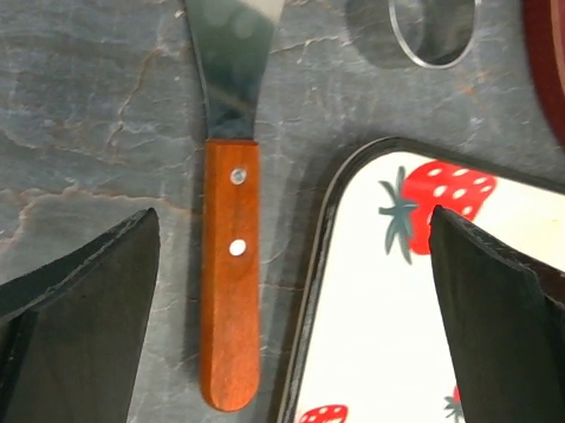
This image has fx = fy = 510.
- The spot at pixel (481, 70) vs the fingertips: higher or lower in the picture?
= higher
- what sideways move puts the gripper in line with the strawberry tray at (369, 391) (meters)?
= right 0.038
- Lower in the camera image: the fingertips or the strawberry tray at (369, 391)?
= the strawberry tray at (369, 391)
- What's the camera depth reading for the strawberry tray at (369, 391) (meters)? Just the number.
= 0.279
